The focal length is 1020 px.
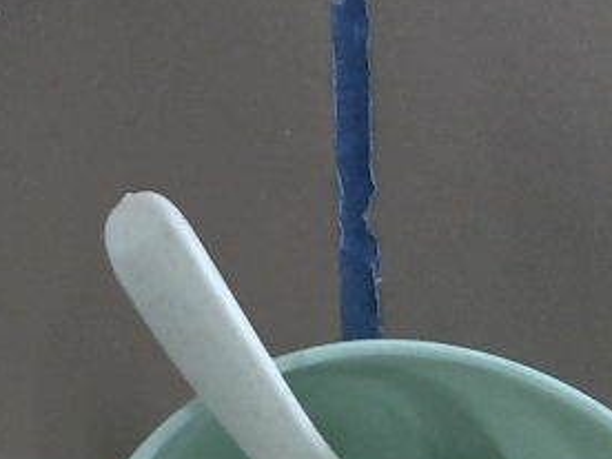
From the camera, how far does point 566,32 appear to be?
26.3cm

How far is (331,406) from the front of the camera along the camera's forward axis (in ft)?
0.726

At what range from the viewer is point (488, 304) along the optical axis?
25.9cm

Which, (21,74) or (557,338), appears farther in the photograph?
(21,74)

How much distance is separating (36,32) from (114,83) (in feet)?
0.092

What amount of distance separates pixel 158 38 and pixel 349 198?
68 millimetres

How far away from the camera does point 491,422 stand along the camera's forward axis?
0.712 ft

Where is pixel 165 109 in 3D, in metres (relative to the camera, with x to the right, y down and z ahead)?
(-0.038, -0.032, 0.274)

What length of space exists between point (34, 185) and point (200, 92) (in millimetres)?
53

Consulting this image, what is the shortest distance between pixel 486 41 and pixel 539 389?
0.101m

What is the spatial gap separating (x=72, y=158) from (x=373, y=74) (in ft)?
0.276

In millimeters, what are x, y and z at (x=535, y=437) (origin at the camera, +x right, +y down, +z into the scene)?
(45, 42, 215)

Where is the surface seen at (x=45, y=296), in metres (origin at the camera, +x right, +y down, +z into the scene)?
(-0.071, 0.018, 0.273)

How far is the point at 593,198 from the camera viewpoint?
0.849 ft

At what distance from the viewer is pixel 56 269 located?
0.273m

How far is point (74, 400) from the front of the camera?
0.269m

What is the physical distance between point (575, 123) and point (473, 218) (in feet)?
0.110

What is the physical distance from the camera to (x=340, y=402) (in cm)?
22.0

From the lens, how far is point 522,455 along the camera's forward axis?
220mm

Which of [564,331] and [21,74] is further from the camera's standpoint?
[21,74]
